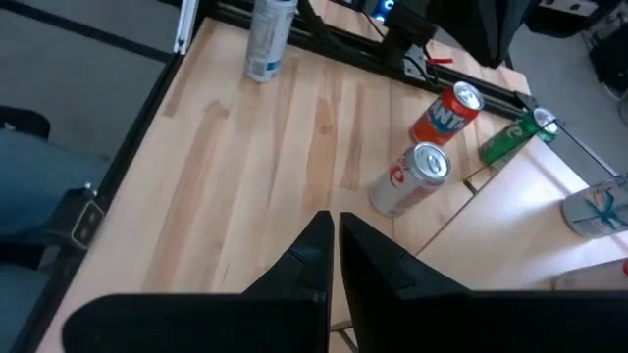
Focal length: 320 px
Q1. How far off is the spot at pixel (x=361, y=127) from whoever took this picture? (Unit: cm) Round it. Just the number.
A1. 56

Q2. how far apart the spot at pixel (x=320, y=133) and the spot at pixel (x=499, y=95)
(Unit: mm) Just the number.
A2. 463

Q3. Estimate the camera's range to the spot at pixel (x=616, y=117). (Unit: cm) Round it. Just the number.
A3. 245

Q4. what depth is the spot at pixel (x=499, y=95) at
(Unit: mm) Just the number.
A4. 714

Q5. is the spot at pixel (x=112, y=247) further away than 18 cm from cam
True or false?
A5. True

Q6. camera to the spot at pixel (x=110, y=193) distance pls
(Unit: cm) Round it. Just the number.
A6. 38

